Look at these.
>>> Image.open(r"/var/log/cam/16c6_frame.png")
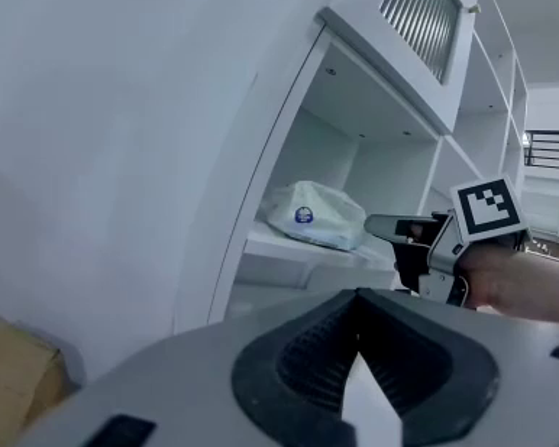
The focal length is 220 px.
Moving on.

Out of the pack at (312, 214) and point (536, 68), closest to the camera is the pack at (312, 214).
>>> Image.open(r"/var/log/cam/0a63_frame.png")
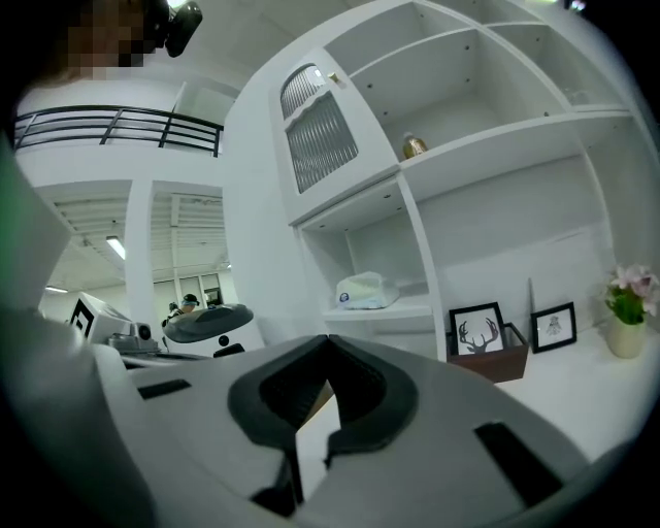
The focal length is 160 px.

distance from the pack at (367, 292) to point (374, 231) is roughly 26.1 centimetres
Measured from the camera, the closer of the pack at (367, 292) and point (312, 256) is the pack at (367, 292).
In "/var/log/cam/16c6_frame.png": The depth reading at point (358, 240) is 30.5 centimetres.
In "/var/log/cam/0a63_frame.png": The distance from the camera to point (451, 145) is 18.2 centimetres.
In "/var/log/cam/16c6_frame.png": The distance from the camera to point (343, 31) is 17.5 centimetres.
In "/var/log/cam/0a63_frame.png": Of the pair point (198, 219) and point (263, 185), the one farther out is point (198, 219).
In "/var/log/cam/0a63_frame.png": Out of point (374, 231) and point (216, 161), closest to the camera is point (374, 231).
